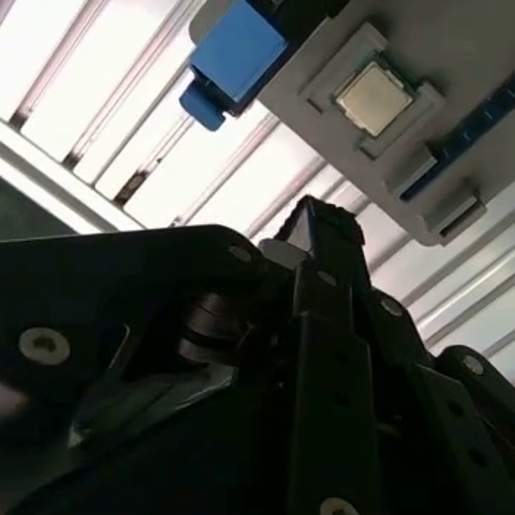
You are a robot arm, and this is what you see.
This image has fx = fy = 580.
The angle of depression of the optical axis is 60 degrees.
